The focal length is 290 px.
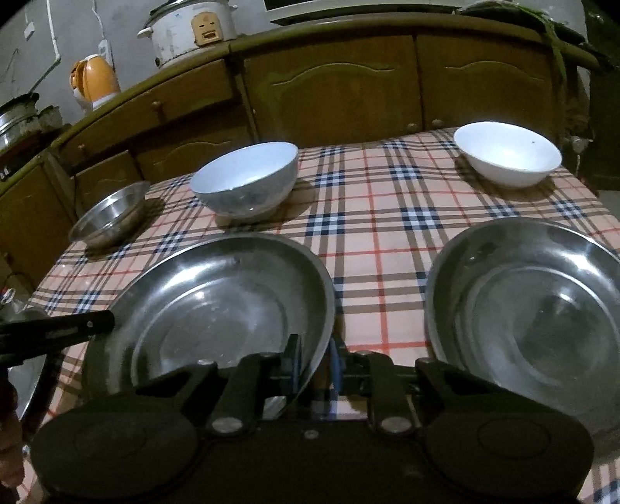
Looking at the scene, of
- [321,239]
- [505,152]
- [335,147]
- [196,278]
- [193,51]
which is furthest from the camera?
[193,51]

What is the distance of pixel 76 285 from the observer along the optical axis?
12.58 inches

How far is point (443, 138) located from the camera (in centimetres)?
42.4

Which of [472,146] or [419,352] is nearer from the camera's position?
[419,352]

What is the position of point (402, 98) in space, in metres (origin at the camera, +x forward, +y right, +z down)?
(0.502, 0.189, -0.360)

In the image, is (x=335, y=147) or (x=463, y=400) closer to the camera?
(x=463, y=400)

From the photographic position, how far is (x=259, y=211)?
29.5 centimetres

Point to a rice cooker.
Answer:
(193, 28)

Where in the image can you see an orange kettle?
(92, 79)

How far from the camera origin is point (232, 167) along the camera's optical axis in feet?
1.13

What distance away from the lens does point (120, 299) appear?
19.9 centimetres

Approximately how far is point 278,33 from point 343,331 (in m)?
0.58

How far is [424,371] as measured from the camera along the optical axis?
80 mm

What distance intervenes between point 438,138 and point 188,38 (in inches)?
27.86

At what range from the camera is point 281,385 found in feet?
0.30

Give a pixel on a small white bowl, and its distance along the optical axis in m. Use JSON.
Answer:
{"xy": [508, 153], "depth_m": 0.314}

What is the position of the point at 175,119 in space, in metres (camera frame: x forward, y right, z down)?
(0.572, -0.328, -0.369)

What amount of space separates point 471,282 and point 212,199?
24.3cm

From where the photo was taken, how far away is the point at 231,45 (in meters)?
0.46

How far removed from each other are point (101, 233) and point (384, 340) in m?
0.40
